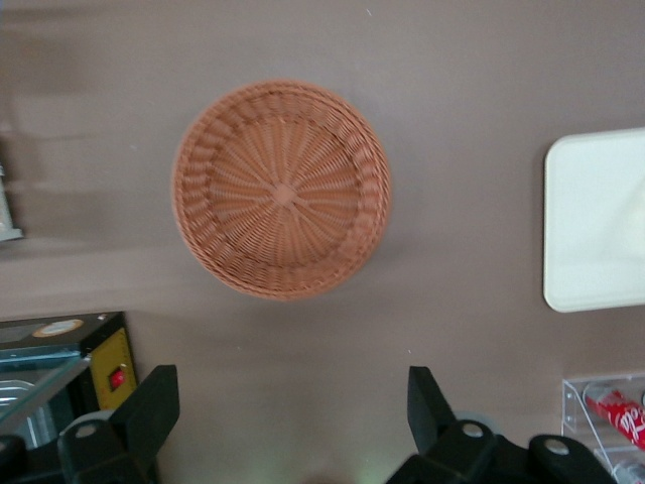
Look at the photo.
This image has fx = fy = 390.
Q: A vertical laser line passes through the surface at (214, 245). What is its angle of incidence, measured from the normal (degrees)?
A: 59
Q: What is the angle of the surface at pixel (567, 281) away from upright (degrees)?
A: 89
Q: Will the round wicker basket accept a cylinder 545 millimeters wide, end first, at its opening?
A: no
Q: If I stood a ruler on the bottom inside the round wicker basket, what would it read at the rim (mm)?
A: 47
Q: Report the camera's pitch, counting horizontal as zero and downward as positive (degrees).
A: 79
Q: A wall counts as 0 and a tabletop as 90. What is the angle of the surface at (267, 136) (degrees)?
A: 89
